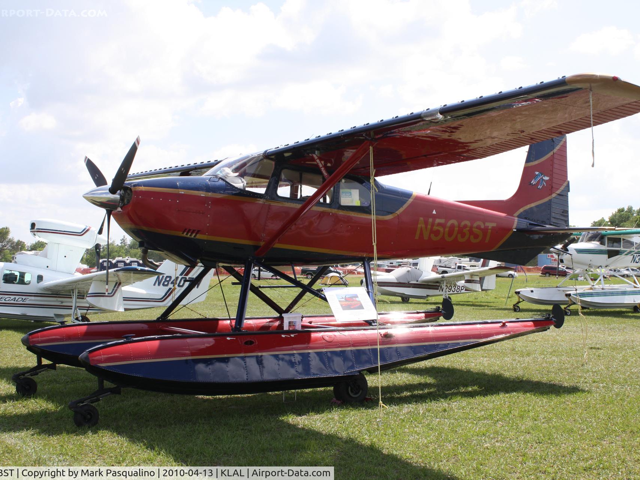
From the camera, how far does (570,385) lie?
733 centimetres

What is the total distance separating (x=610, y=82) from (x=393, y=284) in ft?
68.5

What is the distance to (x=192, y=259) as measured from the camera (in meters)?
7.19

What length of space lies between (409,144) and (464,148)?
83cm

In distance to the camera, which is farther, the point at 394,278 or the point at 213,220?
the point at 394,278

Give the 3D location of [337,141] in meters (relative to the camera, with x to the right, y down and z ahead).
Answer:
(0.24, -1.30, 6.77)

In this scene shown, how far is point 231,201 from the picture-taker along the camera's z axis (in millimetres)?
6887

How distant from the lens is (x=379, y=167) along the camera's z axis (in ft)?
26.1

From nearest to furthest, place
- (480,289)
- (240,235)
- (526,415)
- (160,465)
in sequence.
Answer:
(160,465) < (526,415) < (240,235) < (480,289)

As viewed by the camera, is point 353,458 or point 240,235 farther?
point 240,235

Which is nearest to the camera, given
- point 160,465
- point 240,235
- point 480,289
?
point 160,465

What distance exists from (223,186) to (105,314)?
15190 mm

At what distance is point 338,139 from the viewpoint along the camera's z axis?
6.62 metres

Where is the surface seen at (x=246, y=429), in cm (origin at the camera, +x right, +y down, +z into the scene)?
(-79, 203, 551)

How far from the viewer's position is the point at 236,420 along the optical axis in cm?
585

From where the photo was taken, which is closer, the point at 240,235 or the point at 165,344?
the point at 165,344

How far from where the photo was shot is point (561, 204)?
33.0 feet

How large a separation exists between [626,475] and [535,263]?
546 cm

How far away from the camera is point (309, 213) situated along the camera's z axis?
7344 mm

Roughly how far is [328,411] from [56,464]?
2.94m

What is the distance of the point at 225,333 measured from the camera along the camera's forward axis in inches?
247

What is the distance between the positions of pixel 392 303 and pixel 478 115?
18.7 m

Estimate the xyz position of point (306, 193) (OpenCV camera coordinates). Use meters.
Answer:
(-0.19, -0.68, 7.51)
